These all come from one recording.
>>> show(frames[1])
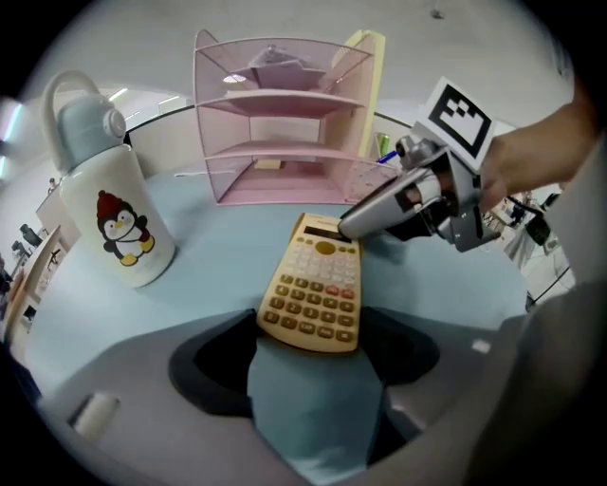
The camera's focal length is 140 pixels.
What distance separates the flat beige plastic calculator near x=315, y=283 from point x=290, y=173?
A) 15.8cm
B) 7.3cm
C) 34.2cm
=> C
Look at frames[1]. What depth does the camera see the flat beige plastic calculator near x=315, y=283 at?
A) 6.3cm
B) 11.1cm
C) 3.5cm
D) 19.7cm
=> B
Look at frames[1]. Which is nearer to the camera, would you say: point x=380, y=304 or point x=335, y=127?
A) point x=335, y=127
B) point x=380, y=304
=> B
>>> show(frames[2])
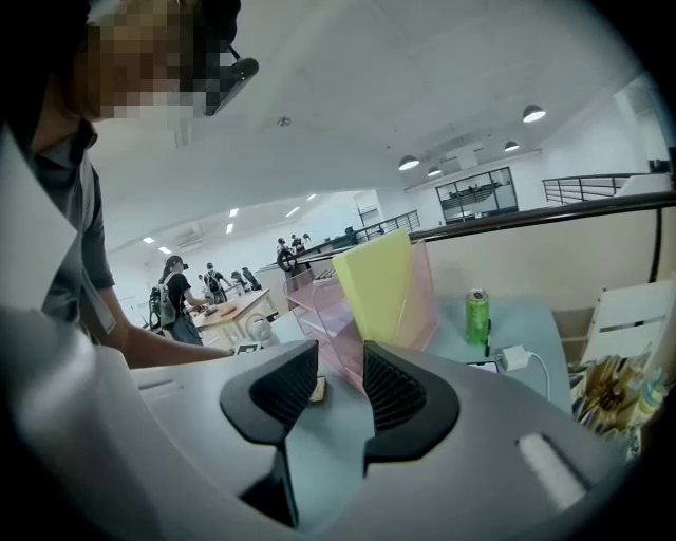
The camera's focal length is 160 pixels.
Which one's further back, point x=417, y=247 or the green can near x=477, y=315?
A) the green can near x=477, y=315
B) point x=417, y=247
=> B
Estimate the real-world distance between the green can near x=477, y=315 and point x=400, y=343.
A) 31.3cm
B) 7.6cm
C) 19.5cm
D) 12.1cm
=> C
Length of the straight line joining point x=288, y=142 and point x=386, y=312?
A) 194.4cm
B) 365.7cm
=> B
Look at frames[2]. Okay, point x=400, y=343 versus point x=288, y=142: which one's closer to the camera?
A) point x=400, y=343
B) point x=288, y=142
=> A
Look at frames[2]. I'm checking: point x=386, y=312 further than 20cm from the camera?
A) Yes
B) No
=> A
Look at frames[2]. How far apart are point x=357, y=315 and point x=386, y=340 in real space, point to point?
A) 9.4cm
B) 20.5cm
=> A
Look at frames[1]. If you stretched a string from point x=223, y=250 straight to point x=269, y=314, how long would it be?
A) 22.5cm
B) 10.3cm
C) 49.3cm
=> B
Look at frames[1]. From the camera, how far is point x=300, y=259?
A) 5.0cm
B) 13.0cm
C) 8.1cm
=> B
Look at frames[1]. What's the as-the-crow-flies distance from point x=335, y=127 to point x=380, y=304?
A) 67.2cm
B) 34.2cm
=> B
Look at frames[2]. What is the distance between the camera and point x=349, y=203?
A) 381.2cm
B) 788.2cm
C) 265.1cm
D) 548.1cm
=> D
